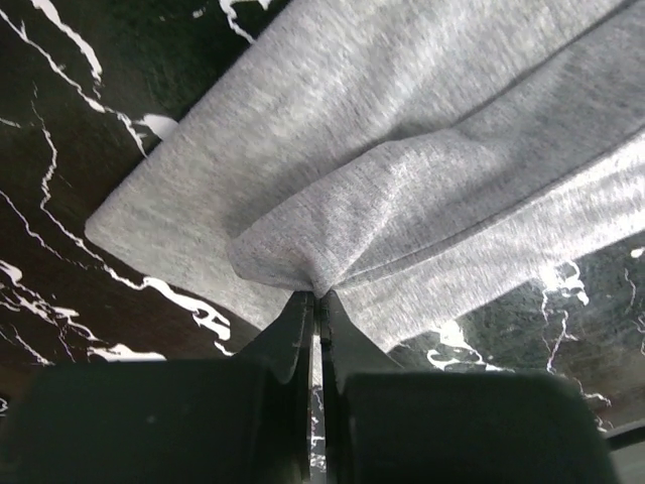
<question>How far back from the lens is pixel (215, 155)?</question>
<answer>approx. 0.125 metres</answer>
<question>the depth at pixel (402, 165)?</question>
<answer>approx. 0.131 metres</answer>
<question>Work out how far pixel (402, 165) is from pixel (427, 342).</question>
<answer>approx. 0.119 metres</answer>
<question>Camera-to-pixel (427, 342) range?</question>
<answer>approx. 0.214 metres</answer>
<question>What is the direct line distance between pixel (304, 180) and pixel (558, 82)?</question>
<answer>approx. 0.086 metres</answer>
